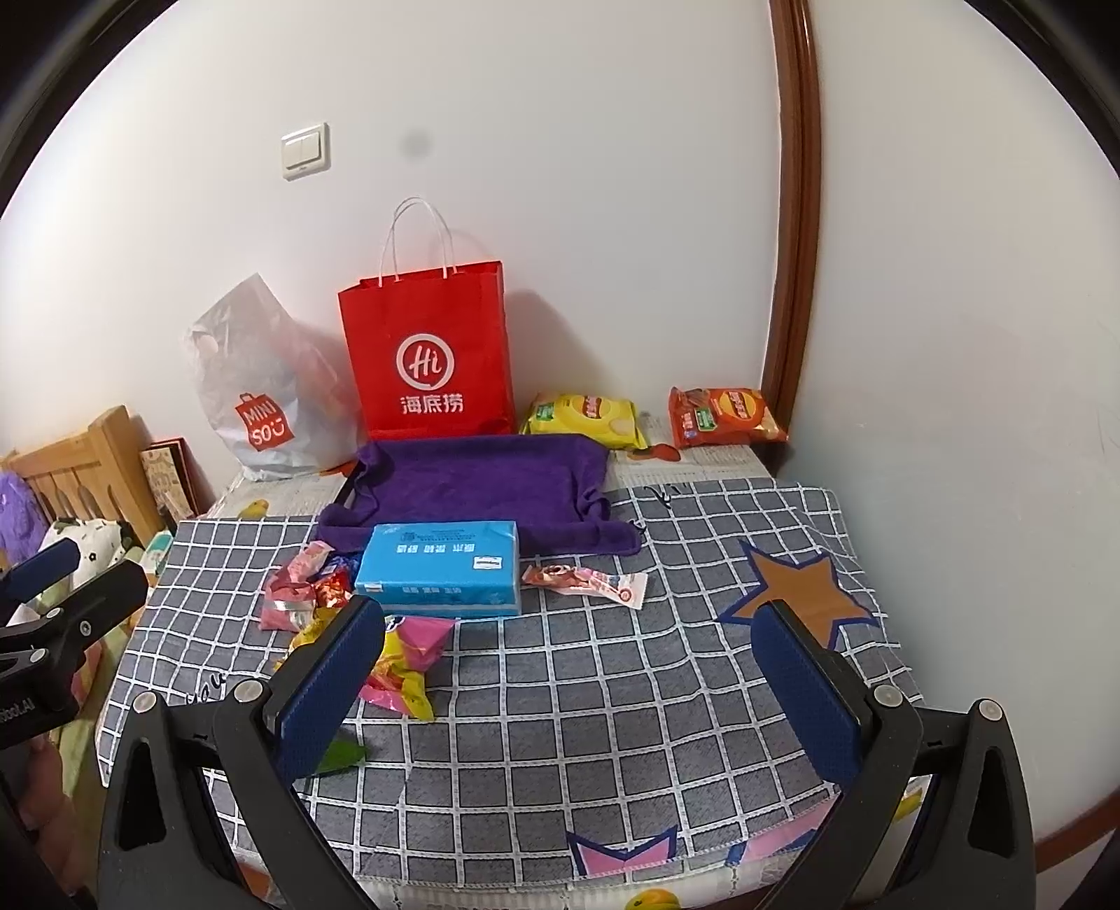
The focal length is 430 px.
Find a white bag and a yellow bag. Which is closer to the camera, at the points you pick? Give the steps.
White bag: pixel (281, 409), depth: about 51.8 cm
Yellow bag: pixel (608, 421), depth: about 64.3 cm
Compare the depths: 51.8 < 64.3
Closer: white bag
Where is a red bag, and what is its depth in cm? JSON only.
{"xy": [425, 336], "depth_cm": 52.9}
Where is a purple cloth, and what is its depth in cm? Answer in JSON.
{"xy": [538, 481], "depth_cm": 57.2}
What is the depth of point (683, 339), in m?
0.69
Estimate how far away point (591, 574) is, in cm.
42.2
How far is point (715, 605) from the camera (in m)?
0.40
